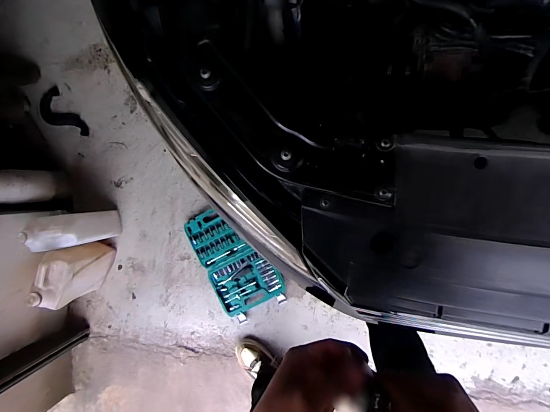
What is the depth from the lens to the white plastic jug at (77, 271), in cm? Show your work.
Edges: (27, 303), (115, 250)
Real span parallel to the image plane ≈ 35.7 cm
Span in the image = √((115 - 27)² + (303 - 250)²) = 103 px
Focal length ≈ 320 px
Distance from the camera = focal length · real span / span in the image = 320 · 35.7 / 103 = 110.9 cm
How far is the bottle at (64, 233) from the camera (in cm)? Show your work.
Edges: (20, 237), (120, 219)
Real span parallel to the image plane ≈ 34.5 cm
Span in the image = √((120 - 20)² + (237 - 219)²) = 102 px
Distance from the camera = focal length · real span / span in the image = 320 · 34.5 / 102 = 108.2 cm
